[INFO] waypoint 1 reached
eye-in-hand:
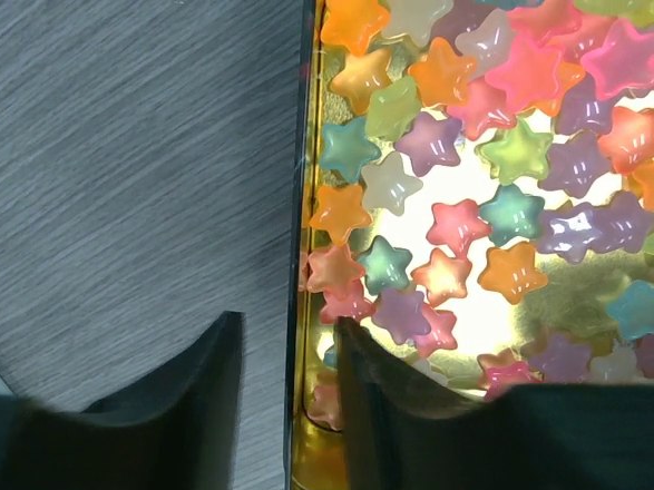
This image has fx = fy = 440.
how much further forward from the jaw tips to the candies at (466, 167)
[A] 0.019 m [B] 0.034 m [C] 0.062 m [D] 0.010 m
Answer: B
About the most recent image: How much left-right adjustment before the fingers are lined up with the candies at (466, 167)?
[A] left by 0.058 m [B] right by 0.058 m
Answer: B
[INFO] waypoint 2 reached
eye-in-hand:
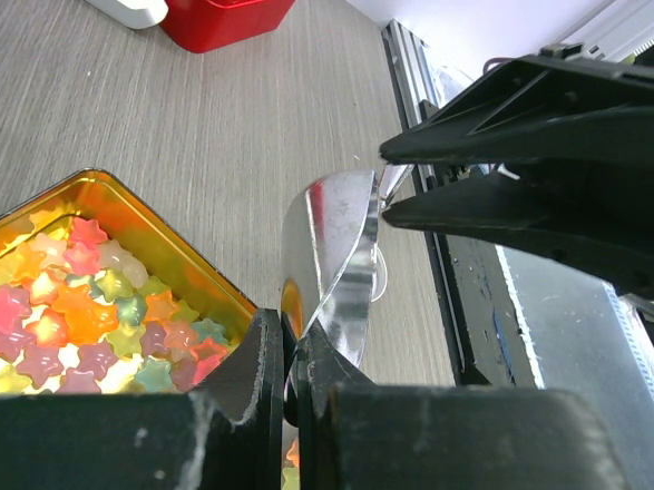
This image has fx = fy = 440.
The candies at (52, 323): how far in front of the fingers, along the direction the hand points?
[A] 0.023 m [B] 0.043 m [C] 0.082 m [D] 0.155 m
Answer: B
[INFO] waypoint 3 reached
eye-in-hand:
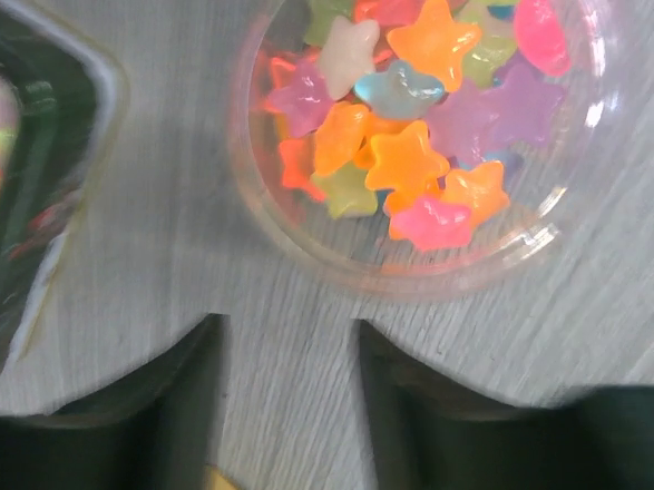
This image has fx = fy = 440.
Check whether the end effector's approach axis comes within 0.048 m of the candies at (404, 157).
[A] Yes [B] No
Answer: B
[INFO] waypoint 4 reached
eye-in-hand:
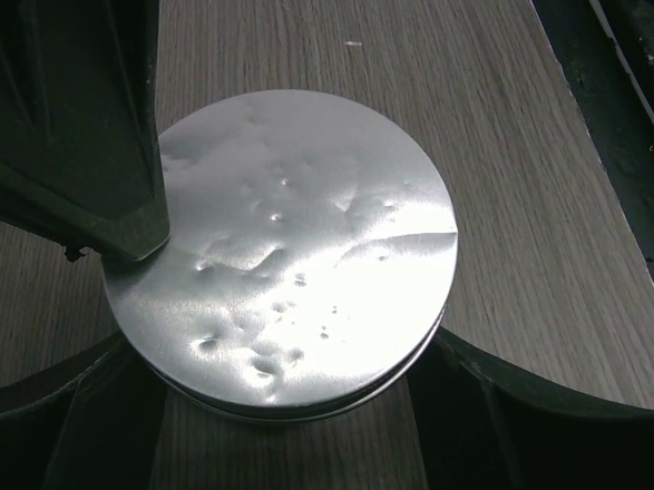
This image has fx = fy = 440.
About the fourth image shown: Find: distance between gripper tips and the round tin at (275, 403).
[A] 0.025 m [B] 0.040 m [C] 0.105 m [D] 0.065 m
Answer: D
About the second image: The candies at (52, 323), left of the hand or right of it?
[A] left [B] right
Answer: A
